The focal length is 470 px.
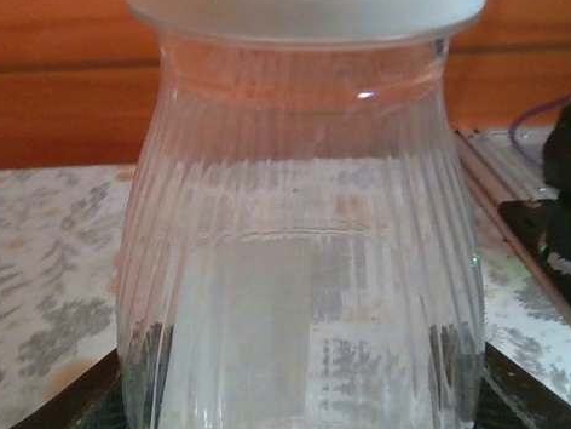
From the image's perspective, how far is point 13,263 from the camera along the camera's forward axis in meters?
0.47

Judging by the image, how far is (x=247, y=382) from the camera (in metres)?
0.07

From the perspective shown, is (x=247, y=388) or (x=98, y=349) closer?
(x=247, y=388)

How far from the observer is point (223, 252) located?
0.227 ft

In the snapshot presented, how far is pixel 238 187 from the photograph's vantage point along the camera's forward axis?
72 millimetres

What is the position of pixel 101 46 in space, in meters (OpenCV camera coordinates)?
(-0.242, -0.220, 0.609)

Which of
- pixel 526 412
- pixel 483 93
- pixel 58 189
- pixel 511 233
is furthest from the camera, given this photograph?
pixel 483 93

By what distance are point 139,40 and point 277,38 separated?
0.61m

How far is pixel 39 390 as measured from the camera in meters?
0.35

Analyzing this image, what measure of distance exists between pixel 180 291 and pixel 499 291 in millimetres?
409

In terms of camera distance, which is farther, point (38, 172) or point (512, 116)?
point (512, 116)

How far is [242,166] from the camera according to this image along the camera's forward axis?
0.239 feet

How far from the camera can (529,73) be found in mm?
664

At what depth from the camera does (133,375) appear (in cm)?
7.0

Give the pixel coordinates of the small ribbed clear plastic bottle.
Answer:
(294, 297)

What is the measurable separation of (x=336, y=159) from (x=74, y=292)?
418mm

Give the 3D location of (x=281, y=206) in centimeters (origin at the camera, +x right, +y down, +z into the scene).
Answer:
(-0.1, -0.1, 7.1)

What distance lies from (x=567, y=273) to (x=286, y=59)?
435 mm
